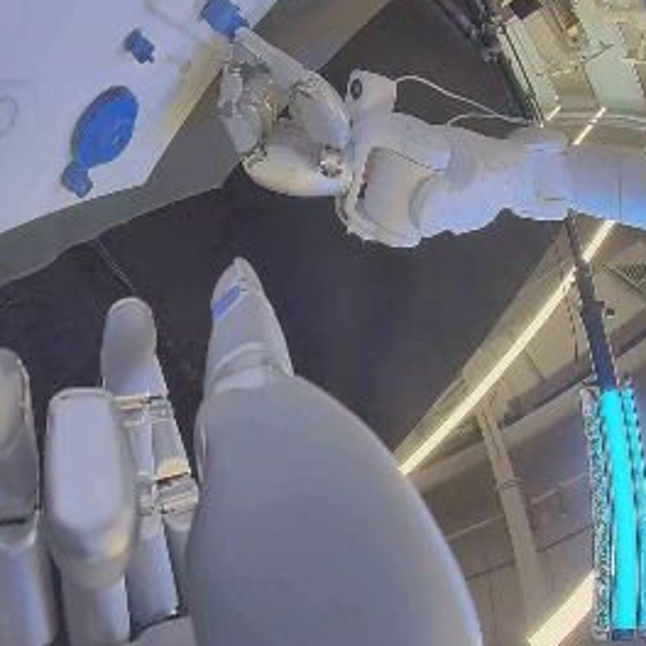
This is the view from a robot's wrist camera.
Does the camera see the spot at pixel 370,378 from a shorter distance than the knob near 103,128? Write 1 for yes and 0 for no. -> 0
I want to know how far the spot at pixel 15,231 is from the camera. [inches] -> The spot at pixel 15,231 has a depth from the camera of 7.6 in.
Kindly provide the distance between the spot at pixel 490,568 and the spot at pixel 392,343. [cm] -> The spot at pixel 490,568 and the spot at pixel 392,343 sit about 203.2 cm from each other.
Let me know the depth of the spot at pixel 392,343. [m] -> From the viewpoint of this photo, the spot at pixel 392,343 is 1.329 m away.
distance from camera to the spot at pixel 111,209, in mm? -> Looking through the camera, the spot at pixel 111,209 is about 349 mm away.
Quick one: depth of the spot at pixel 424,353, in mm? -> The distance between the lens and the spot at pixel 424,353 is 1378 mm.
